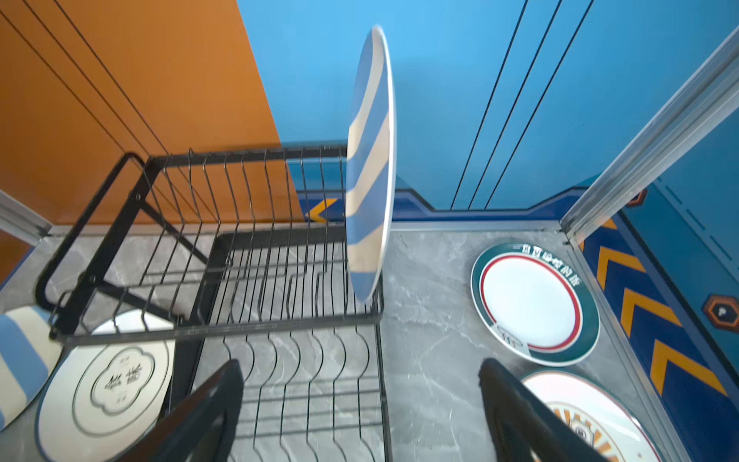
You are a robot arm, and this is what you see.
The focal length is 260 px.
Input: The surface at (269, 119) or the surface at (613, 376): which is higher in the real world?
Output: the surface at (269, 119)
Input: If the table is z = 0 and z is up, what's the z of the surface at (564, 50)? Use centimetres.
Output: 30.9 cm
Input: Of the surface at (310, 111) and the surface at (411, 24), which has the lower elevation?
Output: the surface at (310, 111)
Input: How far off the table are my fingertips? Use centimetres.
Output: 34.8 cm
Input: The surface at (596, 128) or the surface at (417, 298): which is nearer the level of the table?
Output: the surface at (417, 298)
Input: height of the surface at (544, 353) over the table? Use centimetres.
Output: 1.7 cm
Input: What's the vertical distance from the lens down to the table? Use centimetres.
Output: 45.5 cm
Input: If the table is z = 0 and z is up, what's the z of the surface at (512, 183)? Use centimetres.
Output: 8.8 cm
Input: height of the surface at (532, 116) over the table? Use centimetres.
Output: 22.3 cm
